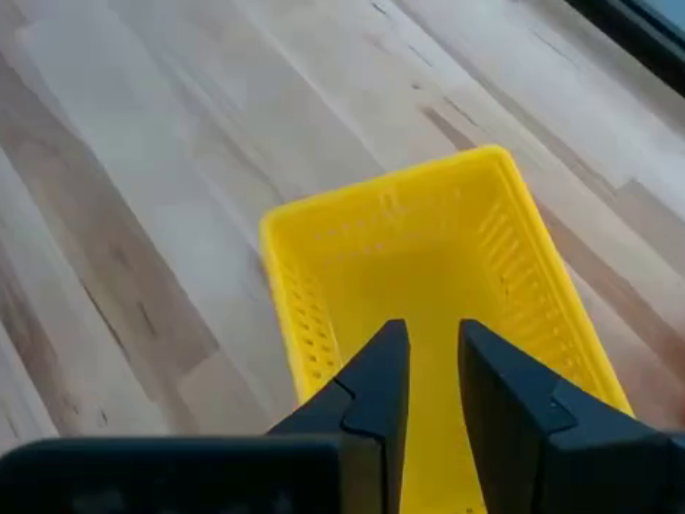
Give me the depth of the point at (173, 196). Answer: 287 mm
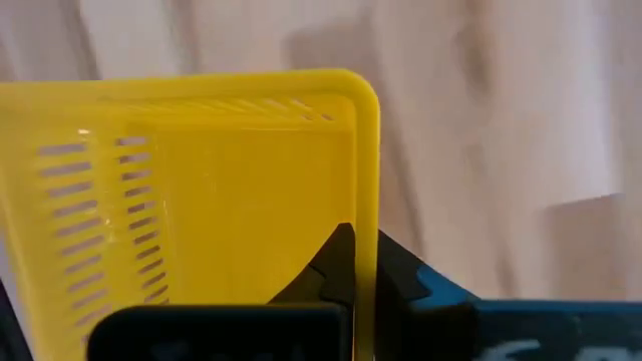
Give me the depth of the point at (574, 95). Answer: 138 mm
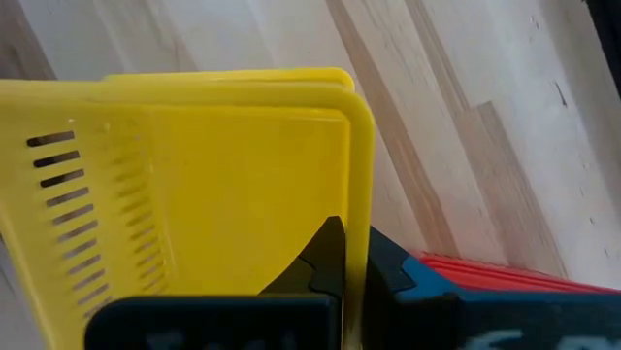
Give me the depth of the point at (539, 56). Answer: 187 mm
